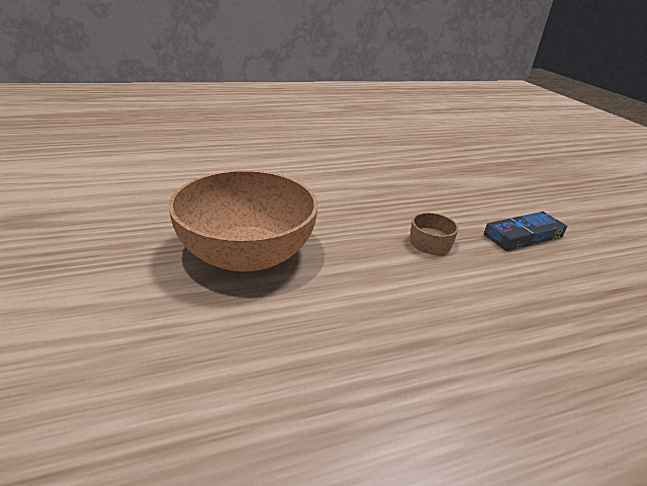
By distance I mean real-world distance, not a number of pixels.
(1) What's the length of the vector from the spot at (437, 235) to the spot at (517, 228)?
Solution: 8.4 cm
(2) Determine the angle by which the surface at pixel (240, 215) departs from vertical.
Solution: 45°
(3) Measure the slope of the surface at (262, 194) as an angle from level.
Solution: 69°
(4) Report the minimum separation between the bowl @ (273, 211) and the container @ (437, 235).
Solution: 8.5 cm
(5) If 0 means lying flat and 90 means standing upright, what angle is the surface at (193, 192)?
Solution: 83°
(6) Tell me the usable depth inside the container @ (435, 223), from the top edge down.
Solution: 1.4 cm
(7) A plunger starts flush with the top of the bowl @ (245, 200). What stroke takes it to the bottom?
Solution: 4.1 cm
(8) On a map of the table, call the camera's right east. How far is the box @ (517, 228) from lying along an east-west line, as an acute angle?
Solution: 25°
